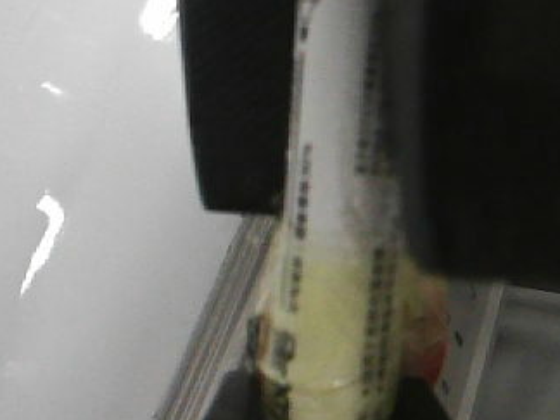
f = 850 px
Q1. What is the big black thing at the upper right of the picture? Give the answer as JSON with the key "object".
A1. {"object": "gripper finger"}

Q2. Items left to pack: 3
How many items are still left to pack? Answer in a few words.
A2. 3 items

Q3. From where the camera sits, does pixel (x=474, y=222) lie nearer than pixel (x=403, y=337)? Return a boolean.
A3. True

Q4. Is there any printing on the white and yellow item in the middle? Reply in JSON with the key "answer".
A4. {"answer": "yes"}

Q5. depth of the spot at (x=322, y=388)
Report lengths in inches. Reply in plain English.
A5. The spot at (x=322, y=388) lies at roughly 3.7 inches from the camera.

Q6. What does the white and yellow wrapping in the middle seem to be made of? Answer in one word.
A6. Plastic

